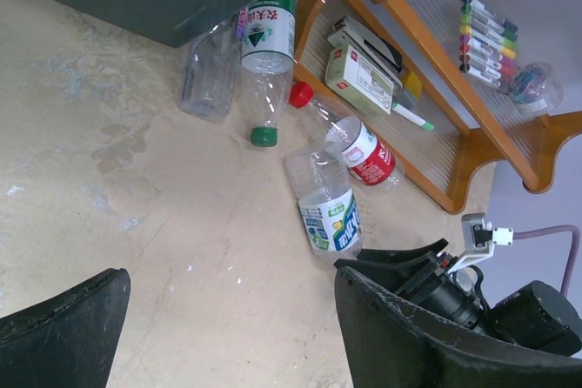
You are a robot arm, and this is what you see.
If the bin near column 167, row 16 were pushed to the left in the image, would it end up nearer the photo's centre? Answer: no
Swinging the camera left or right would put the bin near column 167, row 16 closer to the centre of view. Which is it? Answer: left
